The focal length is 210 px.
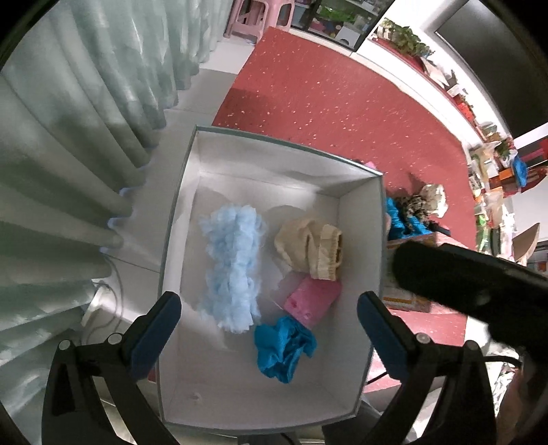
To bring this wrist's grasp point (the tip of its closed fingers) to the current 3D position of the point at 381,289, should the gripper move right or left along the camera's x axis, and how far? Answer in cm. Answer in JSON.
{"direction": "right", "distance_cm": 11.3}

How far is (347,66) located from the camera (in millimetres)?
371

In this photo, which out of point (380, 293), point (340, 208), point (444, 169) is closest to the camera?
point (380, 293)

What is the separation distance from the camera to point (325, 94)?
0.330 meters

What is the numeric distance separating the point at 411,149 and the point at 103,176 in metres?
0.830

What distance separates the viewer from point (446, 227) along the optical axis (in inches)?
14.00

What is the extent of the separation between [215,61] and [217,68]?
0.251 ft

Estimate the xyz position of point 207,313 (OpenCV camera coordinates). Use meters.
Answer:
(-0.068, 0.089, 0.214)

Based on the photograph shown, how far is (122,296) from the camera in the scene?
2.149 ft

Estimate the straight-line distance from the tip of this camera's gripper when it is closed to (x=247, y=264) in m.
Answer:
0.091

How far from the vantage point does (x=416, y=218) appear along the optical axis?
0.266m

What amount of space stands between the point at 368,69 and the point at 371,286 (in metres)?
0.555

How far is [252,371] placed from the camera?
230 mm

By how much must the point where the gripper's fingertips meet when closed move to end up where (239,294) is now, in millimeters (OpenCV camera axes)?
(-31, 28, 79)

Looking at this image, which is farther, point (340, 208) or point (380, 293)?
point (340, 208)

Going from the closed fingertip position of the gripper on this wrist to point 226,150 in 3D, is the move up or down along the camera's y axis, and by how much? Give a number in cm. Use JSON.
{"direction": "up", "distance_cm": 11.7}

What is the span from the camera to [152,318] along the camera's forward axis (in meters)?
0.079

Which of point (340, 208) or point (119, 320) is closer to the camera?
point (340, 208)

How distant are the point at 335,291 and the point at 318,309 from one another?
0.103 ft

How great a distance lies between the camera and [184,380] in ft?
0.681

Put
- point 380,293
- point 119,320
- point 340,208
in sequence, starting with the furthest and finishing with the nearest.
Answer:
point 119,320, point 340,208, point 380,293

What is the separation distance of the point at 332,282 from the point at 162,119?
0.917 m

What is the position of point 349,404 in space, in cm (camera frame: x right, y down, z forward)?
(9.2, 19.8, 17.0)

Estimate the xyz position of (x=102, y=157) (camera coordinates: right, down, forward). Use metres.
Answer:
(-0.473, -0.214, 0.433)

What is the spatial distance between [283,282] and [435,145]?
54.5cm

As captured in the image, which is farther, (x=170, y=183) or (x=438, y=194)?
(x=170, y=183)

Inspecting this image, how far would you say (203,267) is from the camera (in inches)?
9.37
